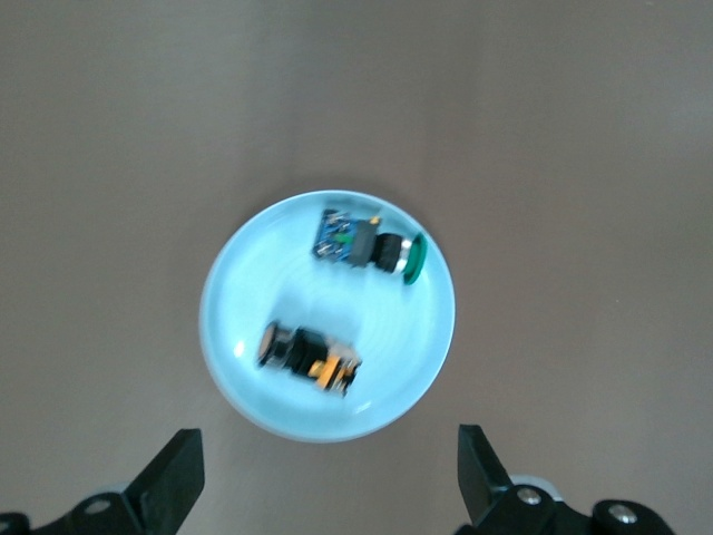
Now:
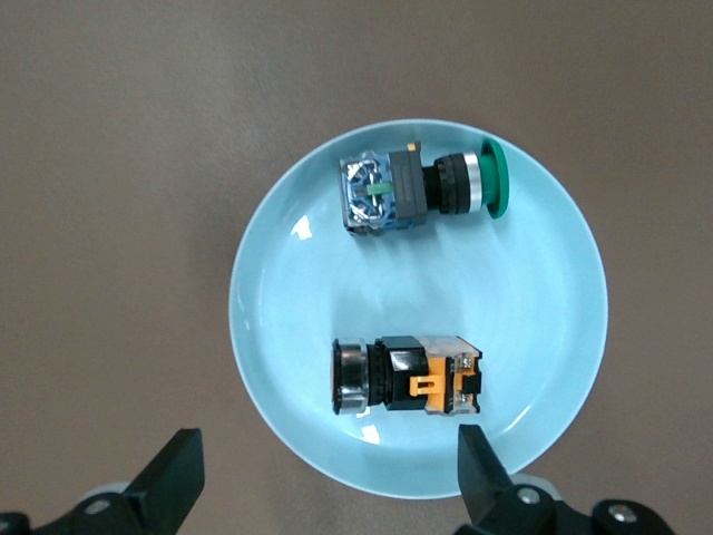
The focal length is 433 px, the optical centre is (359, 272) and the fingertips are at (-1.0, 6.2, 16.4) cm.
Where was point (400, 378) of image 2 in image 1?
[307, 361]
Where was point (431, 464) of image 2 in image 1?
[301, 416]
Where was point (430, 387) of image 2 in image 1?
[323, 372]
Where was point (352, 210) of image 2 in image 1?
[320, 245]
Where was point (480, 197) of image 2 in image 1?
[402, 268]
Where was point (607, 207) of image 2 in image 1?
[471, 301]
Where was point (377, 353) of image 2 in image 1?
[298, 340]
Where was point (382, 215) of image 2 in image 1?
[339, 256]
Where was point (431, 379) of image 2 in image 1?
[325, 367]
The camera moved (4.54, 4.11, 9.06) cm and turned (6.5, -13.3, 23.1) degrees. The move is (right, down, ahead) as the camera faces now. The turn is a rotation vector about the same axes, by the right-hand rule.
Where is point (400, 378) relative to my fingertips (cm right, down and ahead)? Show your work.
In image 1: (307, 361)
Lens distortion: small
Without the rotation = (307, 361) rotated by (-6.5, 13.3, -23.1) degrees = (456, 407)
Shift in x = 456 - 400 = 56 px
Pixels from centre = 456 - 359 = 97 px
Depth = (focal length * move right - pixels from centre * move ahead) / shift = (433 * 4.54 - 97 * 9.06) / 56 = (1965.82 - 878.82) / 56 = 1087 / 56 = 19.4 cm
Right of the camera = (x - centre x) * depth / focal length = (400 - 359) * 19.4 / 433 = 1.8 cm
Down from the camera = (y - centre y) * depth / focal length = (378 - 272) * 19.4 / 433 = 4.7 cm
Offset = (right, down, depth) - fingertips = (1.8, 4.7, 19.4) - (-1.0, 6.2, 16.4) = (2.8, -1.5, 3.0) cm
Between the fingers? no
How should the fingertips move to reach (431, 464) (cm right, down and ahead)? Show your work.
In image 1: (301, 416)
Lens distortion: small
Without the rotation = (301, 416) rotated by (-6.5, 13.3, -23.1) degrees = (474, 465)
Shift in x = 474 - 431 = 43 px
Pixels from centre = 474 - 359 = 115 px
Depth = (focal length * move right - pixels from centre * move ahead) / shift = (433 * 4.54 - 115 * 9.06) / 43 = (1965.82 - 1041.9) / 43 = 923.92 / 43 = 21.5 cm
Right of the camera = (x - centre x) * depth / focal length = (431 - 359) * 21.5 / 433 = 3.6 cm
Down from the camera = (y - centre y) * depth / focal length = (464 - 272) * 21.5 / 433 = 9.5 cm
Offset = (right, down, depth) - fingertips = (3.6, 9.5, 21.5) - (-1.0, 6.2, 16.4) = (4.6, 3.3, 5.1) cm
Between the fingers? no
